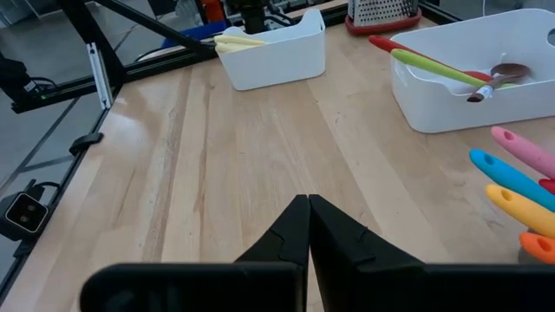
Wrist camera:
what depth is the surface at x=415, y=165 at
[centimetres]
I'd say 32.6 centimetres.
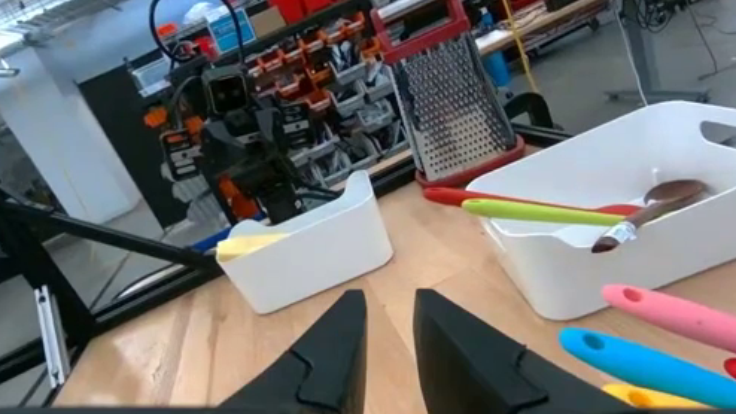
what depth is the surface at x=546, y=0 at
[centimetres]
I'd say 241.4 centimetres.
